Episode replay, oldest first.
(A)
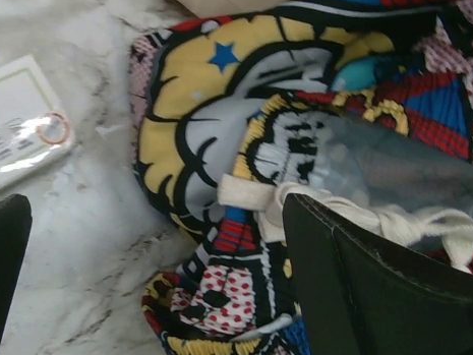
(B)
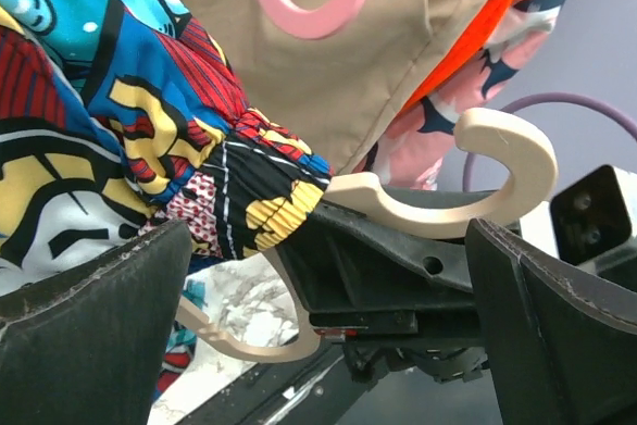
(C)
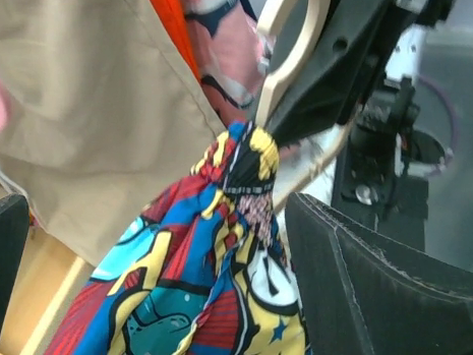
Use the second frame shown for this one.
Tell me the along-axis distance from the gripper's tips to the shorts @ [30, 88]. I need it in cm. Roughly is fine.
Around 2 cm to go.

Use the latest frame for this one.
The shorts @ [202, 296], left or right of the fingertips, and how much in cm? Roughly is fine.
It comes to 2 cm right.

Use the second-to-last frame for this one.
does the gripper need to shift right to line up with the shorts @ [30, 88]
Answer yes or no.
no

